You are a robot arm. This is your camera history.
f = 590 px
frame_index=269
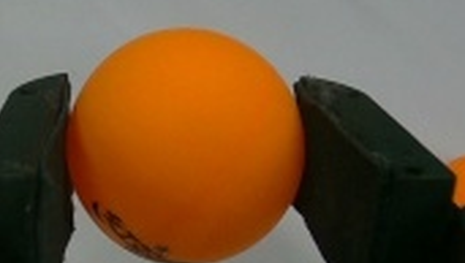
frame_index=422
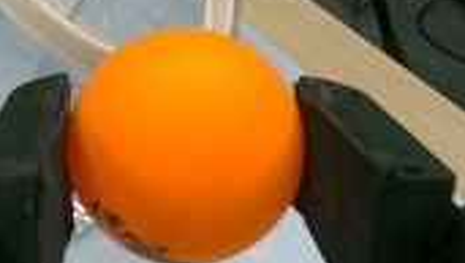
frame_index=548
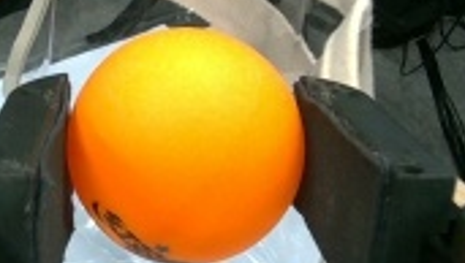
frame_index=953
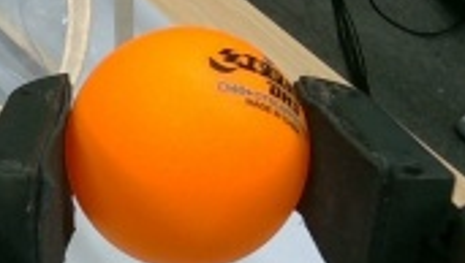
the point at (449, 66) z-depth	1563 millimetres
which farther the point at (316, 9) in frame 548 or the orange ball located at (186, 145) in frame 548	the point at (316, 9) in frame 548
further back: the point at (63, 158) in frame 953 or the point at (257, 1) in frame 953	the point at (257, 1) in frame 953
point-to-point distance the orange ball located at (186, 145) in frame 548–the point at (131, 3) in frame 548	270 millimetres
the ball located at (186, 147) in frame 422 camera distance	73 millimetres
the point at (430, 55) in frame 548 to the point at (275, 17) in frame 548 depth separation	1384 millimetres
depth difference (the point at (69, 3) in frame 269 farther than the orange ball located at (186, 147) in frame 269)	168 millimetres
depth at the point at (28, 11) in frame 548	306 millimetres
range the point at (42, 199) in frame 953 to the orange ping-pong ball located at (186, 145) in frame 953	21 millimetres
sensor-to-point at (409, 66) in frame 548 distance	1596 millimetres
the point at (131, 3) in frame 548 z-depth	328 millimetres
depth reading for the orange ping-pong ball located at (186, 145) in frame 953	81 millimetres
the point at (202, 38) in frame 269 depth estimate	82 millimetres
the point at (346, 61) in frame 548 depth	161 millimetres
